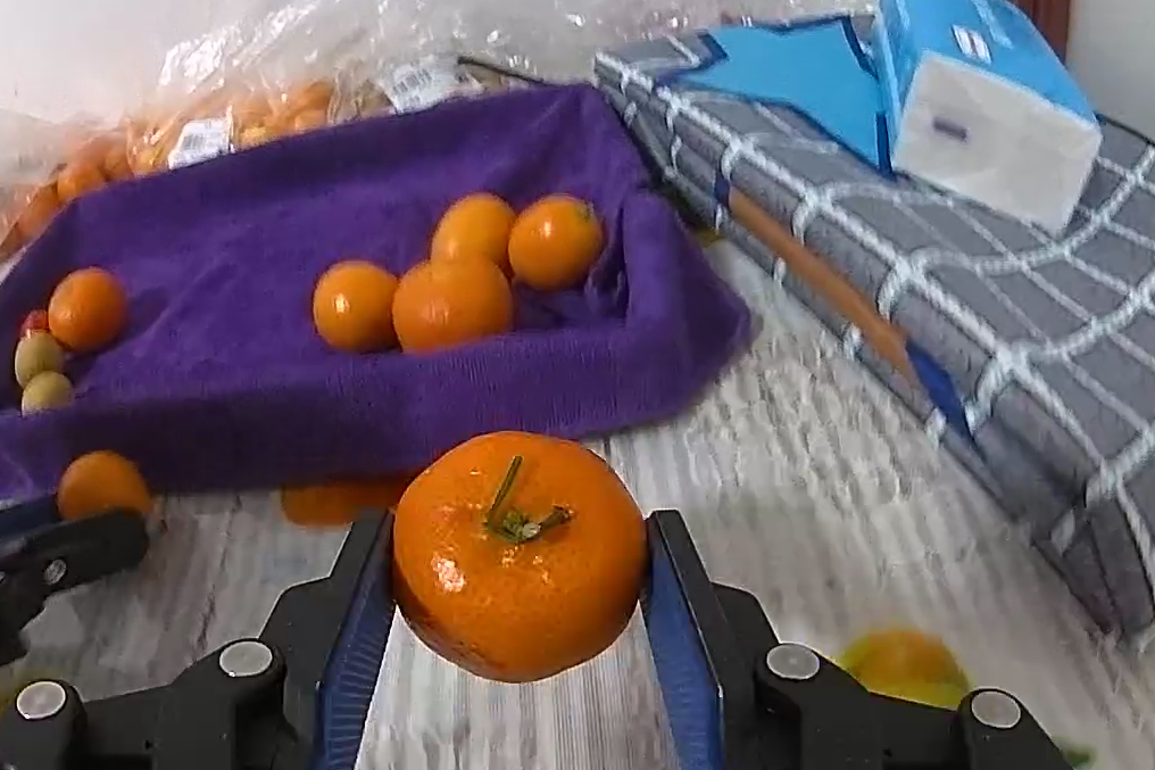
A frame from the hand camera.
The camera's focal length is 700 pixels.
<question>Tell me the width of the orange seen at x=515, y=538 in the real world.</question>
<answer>40 mm</answer>
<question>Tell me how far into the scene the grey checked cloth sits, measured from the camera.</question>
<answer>160 mm</answer>
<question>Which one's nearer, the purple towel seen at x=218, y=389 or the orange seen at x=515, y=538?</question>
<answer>The orange</answer>
